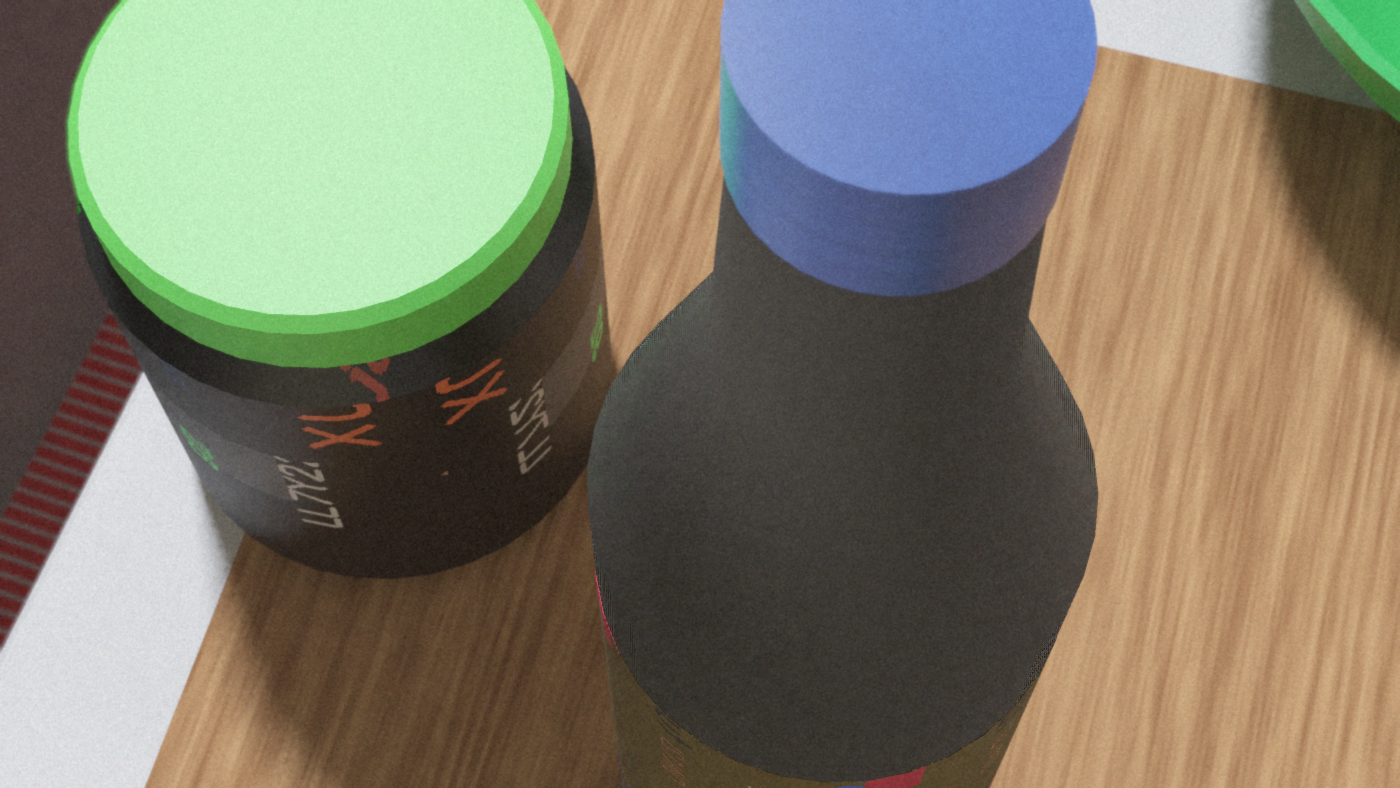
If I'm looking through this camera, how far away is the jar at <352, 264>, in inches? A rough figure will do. 13in
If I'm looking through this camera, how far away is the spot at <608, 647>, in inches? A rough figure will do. 11in
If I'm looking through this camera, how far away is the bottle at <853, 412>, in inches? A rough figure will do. 8in
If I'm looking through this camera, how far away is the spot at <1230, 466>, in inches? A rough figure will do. 16in
